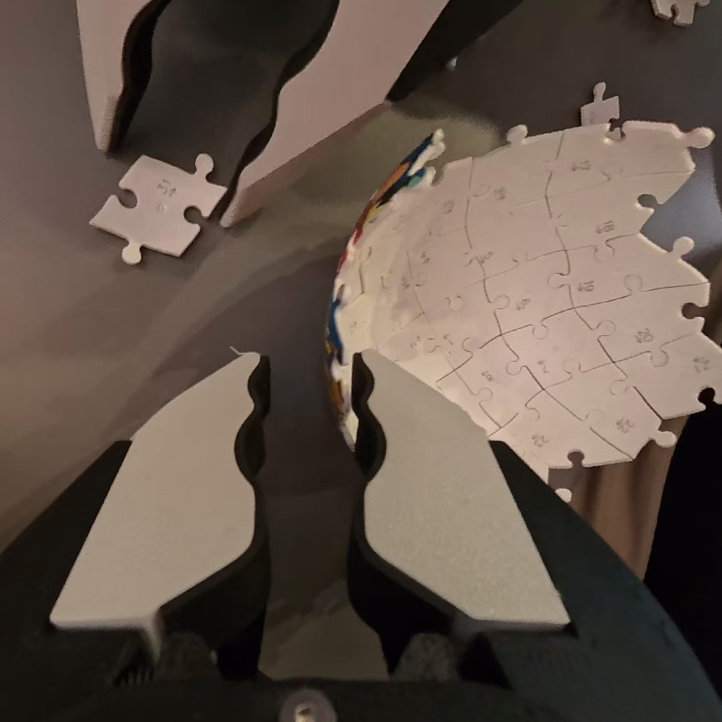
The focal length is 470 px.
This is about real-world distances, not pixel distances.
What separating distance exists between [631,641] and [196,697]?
5.4 centimetres

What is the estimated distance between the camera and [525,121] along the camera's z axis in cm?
21.5

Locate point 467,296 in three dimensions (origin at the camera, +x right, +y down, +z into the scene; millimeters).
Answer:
(40, -24, 193)

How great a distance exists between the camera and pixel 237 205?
5.64 inches

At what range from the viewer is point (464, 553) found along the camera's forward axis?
7.1 cm

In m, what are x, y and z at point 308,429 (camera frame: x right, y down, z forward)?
(-0.021, 0.027, 0.177)

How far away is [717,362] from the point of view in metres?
0.165

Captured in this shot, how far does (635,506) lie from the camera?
28.6 centimetres

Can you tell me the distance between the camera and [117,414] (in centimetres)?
14.3

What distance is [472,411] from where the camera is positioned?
0.647 ft

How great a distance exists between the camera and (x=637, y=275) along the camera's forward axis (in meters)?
0.178

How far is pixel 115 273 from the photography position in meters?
0.141

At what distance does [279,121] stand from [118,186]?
0.189 feet

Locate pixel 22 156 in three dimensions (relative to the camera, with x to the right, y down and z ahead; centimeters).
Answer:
(-9.6, -5.7, 12.7)
